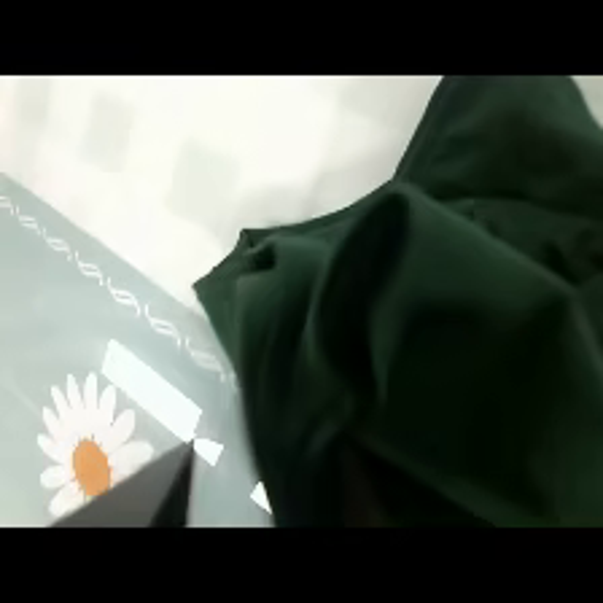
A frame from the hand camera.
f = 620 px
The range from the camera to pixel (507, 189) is 229 millimetres.
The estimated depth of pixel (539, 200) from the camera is 226 millimetres.
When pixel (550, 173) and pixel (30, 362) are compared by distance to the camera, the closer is pixel (550, 173).
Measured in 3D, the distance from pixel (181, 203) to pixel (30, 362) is 194 millimetres.
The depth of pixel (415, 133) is 242 millimetres.
